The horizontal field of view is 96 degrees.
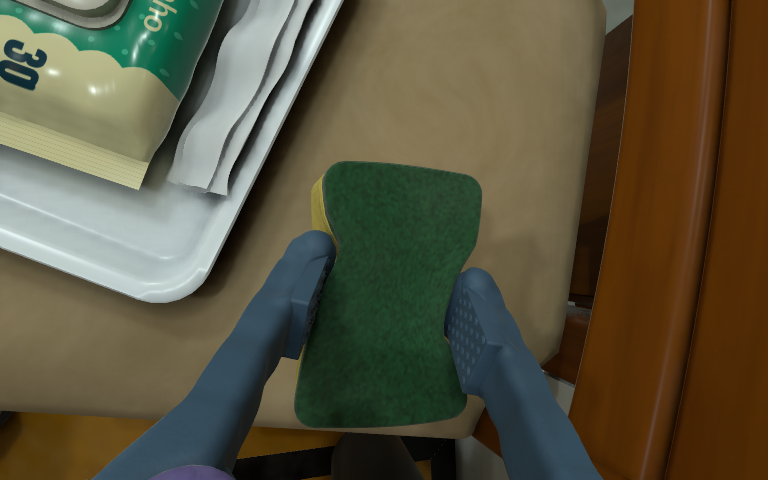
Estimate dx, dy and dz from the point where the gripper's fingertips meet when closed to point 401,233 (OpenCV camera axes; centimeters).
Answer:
(0.4, -2.0, -0.6)

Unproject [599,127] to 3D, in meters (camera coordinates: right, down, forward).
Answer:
(0.335, -0.175, 0.539)

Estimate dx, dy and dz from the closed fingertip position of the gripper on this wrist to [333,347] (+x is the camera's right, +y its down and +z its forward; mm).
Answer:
(-20, 20, -15)

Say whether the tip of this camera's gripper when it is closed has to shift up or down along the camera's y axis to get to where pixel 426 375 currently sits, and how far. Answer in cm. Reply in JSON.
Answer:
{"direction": "down", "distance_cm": 3.2}

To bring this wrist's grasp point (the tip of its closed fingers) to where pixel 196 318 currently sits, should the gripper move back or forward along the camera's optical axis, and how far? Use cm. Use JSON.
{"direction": "forward", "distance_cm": 5.4}

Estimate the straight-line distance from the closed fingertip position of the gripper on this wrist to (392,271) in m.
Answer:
0.010

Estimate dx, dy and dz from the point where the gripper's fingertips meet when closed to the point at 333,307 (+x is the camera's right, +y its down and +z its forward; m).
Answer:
(-0.020, 0.006, -0.016)

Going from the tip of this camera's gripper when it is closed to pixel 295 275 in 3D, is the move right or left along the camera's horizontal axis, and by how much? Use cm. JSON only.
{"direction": "left", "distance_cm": 2.9}

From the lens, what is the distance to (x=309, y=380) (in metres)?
0.118

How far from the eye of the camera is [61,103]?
15.4cm

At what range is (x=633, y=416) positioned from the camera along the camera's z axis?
16.0cm

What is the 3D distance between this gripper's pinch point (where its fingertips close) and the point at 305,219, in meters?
0.089

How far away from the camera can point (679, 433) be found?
0.486 feet

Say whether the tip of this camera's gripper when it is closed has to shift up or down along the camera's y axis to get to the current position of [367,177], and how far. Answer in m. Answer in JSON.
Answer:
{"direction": "up", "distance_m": 0.040}

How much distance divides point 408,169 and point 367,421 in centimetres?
9.2

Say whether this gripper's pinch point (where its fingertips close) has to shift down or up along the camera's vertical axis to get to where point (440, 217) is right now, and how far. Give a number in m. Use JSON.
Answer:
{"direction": "up", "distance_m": 0.026}

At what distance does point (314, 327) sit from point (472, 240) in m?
0.067

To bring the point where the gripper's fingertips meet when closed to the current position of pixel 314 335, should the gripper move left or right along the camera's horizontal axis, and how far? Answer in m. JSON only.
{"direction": "left", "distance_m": 0.026}

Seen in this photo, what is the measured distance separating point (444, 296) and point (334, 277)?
0.041 m

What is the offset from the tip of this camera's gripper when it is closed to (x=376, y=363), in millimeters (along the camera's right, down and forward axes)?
(-5, 27, -11)
